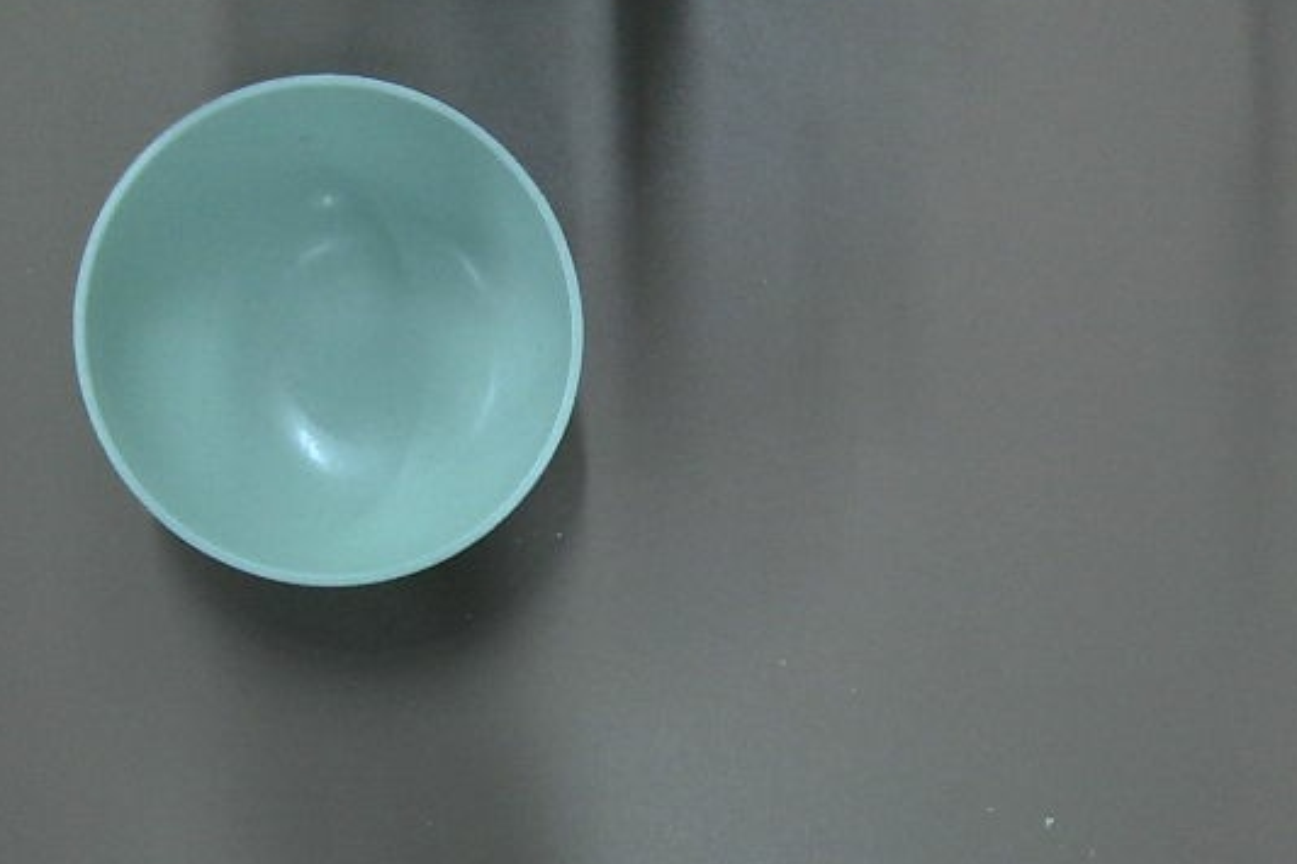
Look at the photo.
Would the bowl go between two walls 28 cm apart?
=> yes
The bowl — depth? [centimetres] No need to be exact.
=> 35 cm
